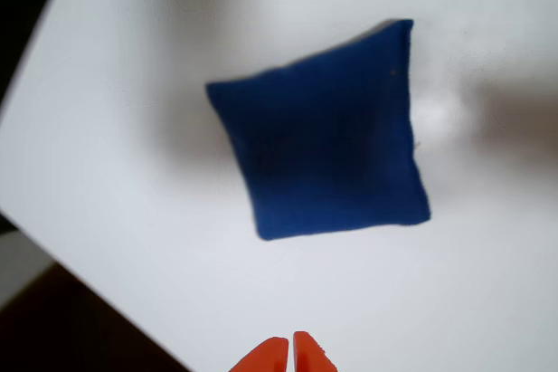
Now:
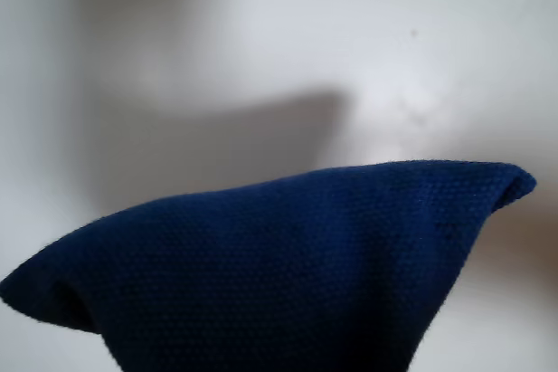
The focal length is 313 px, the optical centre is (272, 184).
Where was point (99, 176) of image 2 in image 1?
[204, 128]
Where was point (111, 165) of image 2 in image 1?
[212, 118]
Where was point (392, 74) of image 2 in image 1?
[425, 5]
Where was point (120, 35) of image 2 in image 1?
[214, 16]
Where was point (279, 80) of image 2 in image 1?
[331, 28]
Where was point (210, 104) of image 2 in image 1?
[280, 57]
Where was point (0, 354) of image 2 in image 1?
[134, 286]
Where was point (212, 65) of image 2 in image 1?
[280, 26]
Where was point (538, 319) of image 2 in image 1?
out of view
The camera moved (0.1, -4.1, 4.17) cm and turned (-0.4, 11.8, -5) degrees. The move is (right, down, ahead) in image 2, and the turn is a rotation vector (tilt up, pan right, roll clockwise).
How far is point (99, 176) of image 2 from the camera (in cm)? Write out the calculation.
Match in image 1: (204, 128)
Lens distortion: small
Corrected for the turn = (204, 128) rotated by (0.4, -11.8, 5) degrees = (138, 113)
Shift in y = 113 − 176 = -63 px
Pixels from centre = 113 − 184 = -71 px
Depth = (focal length × move down − pixels from centre × move ahead) ÷ shift = (313 × (-4.1) − (-71) × 4.17) ÷ (-63) = (-1283.3 − (-296.07)) ÷ (-63) = -987.23 ÷ (-63) = 15.7 cm
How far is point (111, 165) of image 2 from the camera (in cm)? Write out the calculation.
Match in image 1: (212, 118)
Lens distortion: small
Corrected for the turn = (212, 118) rotated by (0.4, -11.8, 5) degrees = (148, 103)
Shift in y = 103 − 165 = -62 px
Pixels from centre = 103 − 184 = -81 px
Depth = (focal length × move down − pixels from centre × move ahead) ÷ shift = (313 × (-4.1) − (-81) × 4.17) ÷ (-62) = (-1283.3 − (-337.77)) ÷ (-62) = -945.53 ÷ (-62) = 15.3 cm
